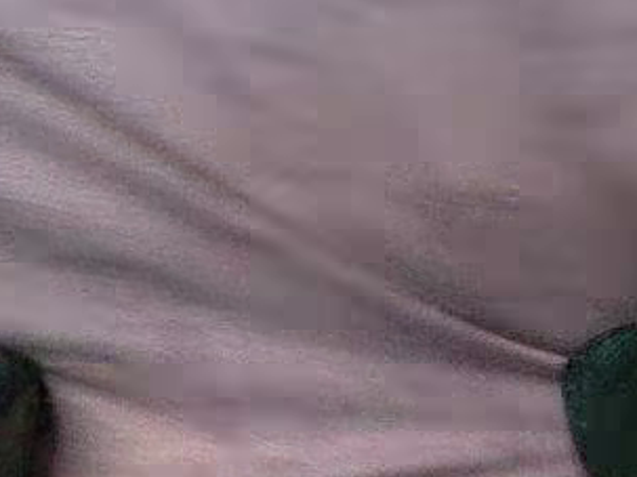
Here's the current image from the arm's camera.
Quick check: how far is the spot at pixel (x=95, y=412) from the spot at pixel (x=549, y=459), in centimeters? 5.4 cm
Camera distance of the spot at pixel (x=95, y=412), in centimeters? 9.8 cm
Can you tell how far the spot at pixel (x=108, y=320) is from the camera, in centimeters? 9.6 cm
